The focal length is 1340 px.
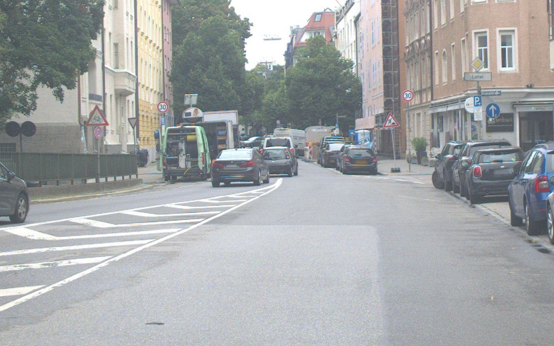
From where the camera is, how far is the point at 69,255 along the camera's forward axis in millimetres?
18259

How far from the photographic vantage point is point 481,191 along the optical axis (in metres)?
36.7

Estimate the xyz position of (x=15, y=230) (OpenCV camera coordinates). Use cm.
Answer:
(-473, 103, 2432)

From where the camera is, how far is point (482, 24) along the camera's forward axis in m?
66.5

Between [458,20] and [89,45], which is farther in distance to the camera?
[458,20]

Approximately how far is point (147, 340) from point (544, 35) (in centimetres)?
5797

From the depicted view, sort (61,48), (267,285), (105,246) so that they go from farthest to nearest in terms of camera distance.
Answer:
1. (61,48)
2. (105,246)
3. (267,285)

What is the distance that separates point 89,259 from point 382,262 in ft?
12.6

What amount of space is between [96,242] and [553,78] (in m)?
48.5

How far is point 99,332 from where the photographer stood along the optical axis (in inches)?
427

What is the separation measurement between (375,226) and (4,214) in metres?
6.93

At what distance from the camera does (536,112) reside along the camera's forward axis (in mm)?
66776

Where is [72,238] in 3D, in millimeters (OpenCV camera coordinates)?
(-3334, 1061, 21853)

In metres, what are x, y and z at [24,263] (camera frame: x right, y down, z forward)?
(-3.19, 1.14, 16.96)

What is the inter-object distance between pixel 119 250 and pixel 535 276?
6.36 meters

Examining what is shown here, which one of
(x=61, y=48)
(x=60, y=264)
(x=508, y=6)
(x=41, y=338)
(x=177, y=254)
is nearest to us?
(x=41, y=338)

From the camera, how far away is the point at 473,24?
237 ft

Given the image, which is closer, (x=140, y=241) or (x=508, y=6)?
(x=140, y=241)

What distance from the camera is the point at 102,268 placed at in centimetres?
1645

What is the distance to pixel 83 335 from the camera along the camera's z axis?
34.7 ft

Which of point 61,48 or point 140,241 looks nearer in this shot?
point 140,241

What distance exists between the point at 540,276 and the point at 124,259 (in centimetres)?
547

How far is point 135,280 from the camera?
49.2 feet
